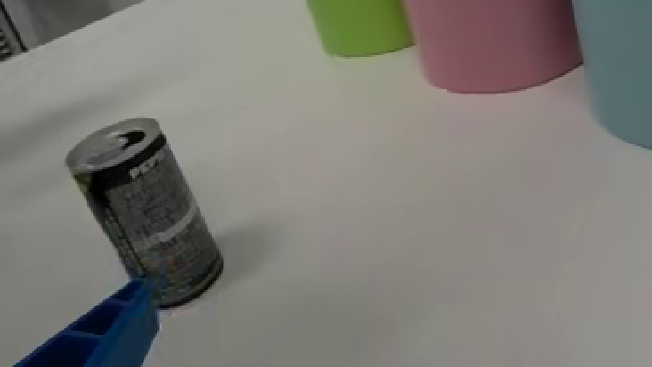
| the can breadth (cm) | 4.9 |
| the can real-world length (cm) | 11.0 |
